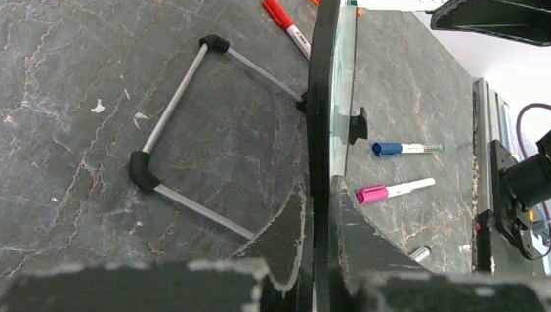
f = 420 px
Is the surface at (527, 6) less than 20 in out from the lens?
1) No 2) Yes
2) Yes
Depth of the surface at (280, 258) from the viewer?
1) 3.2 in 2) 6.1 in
1) 3.2 in
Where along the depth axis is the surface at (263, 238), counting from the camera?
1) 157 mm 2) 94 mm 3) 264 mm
2) 94 mm
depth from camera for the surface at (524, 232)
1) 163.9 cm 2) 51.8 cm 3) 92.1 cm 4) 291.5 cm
2) 51.8 cm
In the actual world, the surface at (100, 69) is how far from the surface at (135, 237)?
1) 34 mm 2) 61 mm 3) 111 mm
3) 111 mm
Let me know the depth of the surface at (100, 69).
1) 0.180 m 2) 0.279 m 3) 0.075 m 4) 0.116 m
2) 0.279 m
